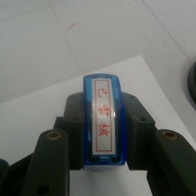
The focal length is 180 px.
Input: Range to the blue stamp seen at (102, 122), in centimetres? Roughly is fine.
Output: 7 centimetres
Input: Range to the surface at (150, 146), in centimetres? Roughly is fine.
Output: 7 centimetres
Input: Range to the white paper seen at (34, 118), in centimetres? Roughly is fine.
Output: 14 centimetres
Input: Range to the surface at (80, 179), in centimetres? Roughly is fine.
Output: 12 centimetres
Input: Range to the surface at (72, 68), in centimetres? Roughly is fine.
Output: 16 centimetres
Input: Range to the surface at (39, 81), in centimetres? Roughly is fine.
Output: 15 centimetres
